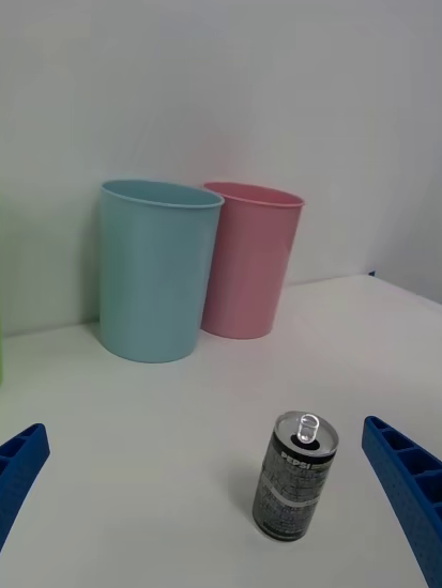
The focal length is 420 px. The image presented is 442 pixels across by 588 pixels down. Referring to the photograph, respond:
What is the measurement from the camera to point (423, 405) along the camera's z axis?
0.585 metres

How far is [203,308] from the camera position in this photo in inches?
24.86

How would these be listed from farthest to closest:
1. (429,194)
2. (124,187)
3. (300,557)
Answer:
(429,194), (124,187), (300,557)

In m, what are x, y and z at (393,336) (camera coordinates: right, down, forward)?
(0.323, 0.080, 0.794)

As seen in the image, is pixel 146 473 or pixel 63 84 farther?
pixel 63 84

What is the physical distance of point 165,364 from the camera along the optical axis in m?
0.592

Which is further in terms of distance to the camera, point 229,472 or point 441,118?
point 441,118

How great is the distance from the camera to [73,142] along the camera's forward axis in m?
0.547

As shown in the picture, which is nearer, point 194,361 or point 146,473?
point 146,473

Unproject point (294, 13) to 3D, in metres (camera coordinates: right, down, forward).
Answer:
(0.114, -0.436, 0.673)

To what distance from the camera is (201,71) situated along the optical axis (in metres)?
0.617

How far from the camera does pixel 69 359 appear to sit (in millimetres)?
565

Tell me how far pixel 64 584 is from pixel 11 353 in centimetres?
34.1

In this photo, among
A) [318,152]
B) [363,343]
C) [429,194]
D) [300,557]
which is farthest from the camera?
[429,194]

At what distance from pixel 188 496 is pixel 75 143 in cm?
44.9

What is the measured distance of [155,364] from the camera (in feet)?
1.932

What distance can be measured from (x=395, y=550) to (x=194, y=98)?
1.994 ft

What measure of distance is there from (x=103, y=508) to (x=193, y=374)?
24.0 centimetres

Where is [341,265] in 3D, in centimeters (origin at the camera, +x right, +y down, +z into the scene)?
(29.7, -6.8, 104.6)

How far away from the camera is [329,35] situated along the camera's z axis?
2.403 feet

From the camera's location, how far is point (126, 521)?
352 millimetres

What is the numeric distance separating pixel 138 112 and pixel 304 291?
525 mm

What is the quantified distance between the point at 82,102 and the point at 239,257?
0.292 meters
